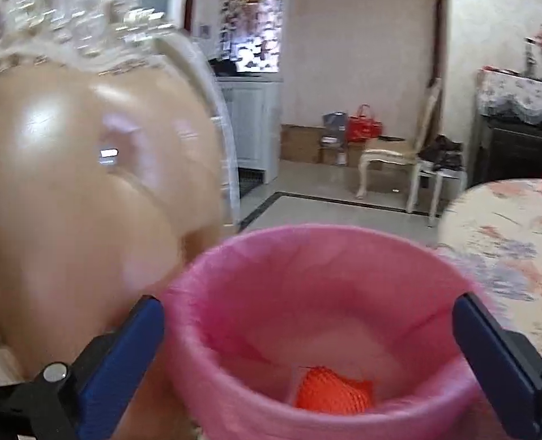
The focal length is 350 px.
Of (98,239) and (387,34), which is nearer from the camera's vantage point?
(98,239)

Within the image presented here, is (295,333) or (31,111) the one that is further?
(295,333)

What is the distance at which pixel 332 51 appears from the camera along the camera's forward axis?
3797 mm

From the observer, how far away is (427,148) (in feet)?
8.032

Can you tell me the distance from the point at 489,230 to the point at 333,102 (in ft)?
12.652

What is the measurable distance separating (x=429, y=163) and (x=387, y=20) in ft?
7.082

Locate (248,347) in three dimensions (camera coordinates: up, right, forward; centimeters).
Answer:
(-12.6, -2.4, 33.0)

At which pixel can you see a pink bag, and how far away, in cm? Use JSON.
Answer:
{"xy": [310, 417], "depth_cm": 14.8}

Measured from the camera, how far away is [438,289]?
283mm

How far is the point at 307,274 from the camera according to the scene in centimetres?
35.5

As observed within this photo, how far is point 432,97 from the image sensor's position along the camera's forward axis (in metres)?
2.505

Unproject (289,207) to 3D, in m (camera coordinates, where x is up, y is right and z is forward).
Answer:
(0.098, 0.146, 2.744)

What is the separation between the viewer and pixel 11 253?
0.140m

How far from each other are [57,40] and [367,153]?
2.792 meters

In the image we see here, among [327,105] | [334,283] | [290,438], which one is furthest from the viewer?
[327,105]

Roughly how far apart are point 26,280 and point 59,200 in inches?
1.94

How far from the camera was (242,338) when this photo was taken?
12.94 inches

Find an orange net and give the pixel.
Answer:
(333, 391)

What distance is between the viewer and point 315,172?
3744 mm
